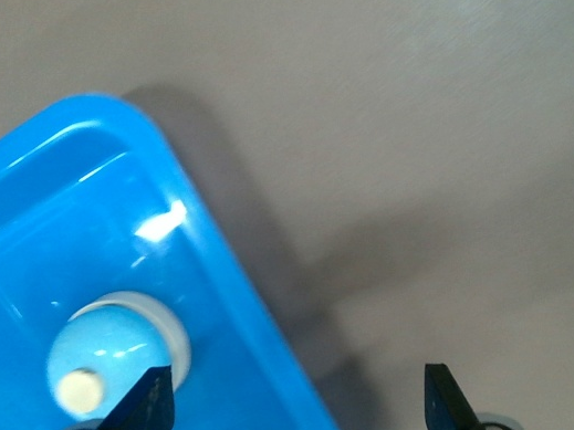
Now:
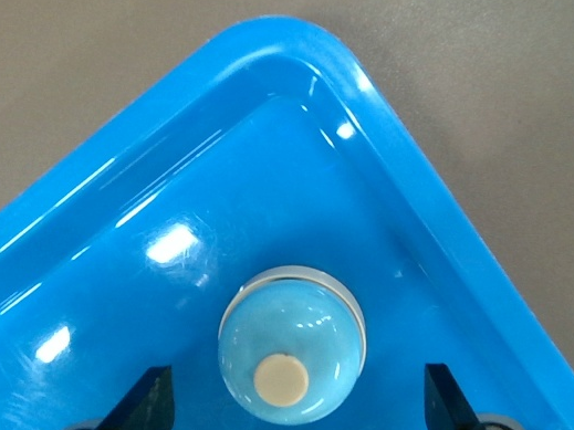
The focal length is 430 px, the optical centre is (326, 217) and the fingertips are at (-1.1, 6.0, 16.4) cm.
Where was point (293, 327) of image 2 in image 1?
[98, 348]
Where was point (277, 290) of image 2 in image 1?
[94, 316]
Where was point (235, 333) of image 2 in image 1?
[57, 350]
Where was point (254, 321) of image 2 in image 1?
[70, 342]
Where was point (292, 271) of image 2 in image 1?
[116, 297]
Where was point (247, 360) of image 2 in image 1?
[59, 373]
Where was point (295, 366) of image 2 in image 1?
[93, 380]
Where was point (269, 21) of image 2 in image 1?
[89, 100]
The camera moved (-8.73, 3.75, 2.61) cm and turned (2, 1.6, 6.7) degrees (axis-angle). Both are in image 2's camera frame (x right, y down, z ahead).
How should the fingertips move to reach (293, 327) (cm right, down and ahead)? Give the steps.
Same point in image 1: (98, 348)
Lens distortion: small
Without the rotation = (98, 348) rotated by (-2, -1.6, -6.7) degrees = (98, 394)
Disparity in x = 98 - 293 = -195 px
Pixels from centre = 98 - 326 = -228 px
Depth = (focal length × move right - pixels from centre × move ahead) / disparity = (430 × (-8.73) - (-228) × 2.61) / (-195) = (-3753.9 - (-595.08)) / (-195) = -3158.82 / (-195) = 16.2 cm
Right of the camera = (x - centre x) × depth / focal length = (293 - 326) × 16.2 / 430 = -1.2 cm
Down from the camera = (y - centre y) × depth / focal length = (327 - 217) × 16.2 / 430 = 4.1 cm
From the fingertips = (right, down, depth) - fingertips = (-1.2, 4.1, 16.2) - (-1.1, 6.0, 16.4) = (-0.1, -1.9, -0.2) cm
If I closed now, would that point be between the fingertips? no
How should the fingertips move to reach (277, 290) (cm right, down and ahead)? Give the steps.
Same point in image 1: (94, 316)
Lens distortion: small
Without the rotation = (94, 316) rotated by (-2, -1.6, -6.7) degrees = (90, 361)
Disparity in x = 90 - 277 = -187 px
Pixels from centre = 90 - 326 = -236 px
Depth = (focal length × move right - pixels from centre × move ahead) / disparity = (430 × (-8.73) - (-236) × 2.61) / (-187) = (-3753.9 - (-615.96)) / (-187) = -3137.94 / (-187) = 16.8 cm
Right of the camera = (x - centre x) × depth / focal length = (277 - 326) × 16.8 / 430 = -1.9 cm
Down from the camera = (y - centre y) × depth / focal length = (290 - 217) × 16.8 / 430 = 2.9 cm
From the fingertips = (right, down, depth) - fingertips = (-1.9, 2.9, 16.8) - (-1.1, 6.0, 16.4) = (-0.8, -3.1, 0.4) cm
If I closed now, would that point be between the fingertips? no
